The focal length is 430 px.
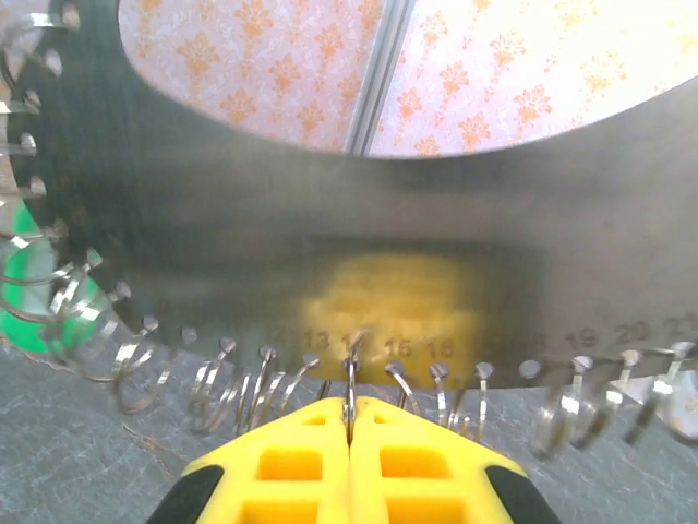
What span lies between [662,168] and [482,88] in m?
0.65

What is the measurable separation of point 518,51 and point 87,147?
66.4 cm

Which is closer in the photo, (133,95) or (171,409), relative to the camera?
(133,95)

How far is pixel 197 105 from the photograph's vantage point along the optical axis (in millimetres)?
601

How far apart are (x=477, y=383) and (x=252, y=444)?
1.86 inches

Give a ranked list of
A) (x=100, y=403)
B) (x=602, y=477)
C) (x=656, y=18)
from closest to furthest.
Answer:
(x=100, y=403)
(x=602, y=477)
(x=656, y=18)

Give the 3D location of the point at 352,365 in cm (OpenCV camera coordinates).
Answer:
(0.0, 2.4, 9.5)

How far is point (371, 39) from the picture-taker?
29.57 inches

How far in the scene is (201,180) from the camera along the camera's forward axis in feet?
0.30

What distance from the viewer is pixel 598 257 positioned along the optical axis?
0.259 feet

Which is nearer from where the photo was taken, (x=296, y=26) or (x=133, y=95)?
(x=133, y=95)

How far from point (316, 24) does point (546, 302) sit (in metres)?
0.70

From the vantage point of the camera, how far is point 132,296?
0.330 ft

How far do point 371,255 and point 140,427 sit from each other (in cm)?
30.7

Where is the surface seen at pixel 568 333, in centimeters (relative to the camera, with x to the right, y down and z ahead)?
(4.3, 1.5, 8.4)

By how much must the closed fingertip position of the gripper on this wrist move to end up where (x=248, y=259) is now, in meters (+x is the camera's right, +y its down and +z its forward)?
(-0.024, -0.035, 0.003)

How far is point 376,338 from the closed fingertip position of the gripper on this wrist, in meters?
0.02

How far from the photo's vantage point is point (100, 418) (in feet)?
1.03

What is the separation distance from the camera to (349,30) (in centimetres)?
70.9

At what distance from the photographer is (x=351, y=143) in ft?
2.69

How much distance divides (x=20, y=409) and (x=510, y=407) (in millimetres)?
440

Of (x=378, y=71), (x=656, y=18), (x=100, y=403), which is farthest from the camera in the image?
(x=378, y=71)

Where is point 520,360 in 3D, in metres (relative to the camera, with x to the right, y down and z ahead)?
(0.034, 0.021, 0.087)

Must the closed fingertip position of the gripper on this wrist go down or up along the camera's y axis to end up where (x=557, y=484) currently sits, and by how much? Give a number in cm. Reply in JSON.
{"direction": "down", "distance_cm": 16.9}

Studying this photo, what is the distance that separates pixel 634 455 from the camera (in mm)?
443

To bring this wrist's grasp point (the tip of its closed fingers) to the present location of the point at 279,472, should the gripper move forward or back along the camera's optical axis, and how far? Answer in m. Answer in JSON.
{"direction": "back", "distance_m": 0.020}
